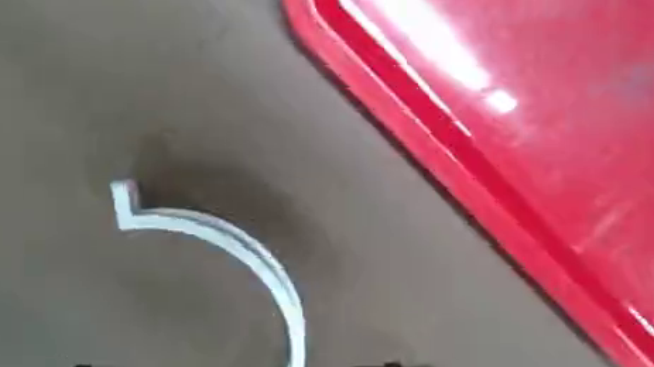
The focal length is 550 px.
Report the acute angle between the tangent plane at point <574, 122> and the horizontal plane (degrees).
0 degrees.
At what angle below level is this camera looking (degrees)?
75 degrees.
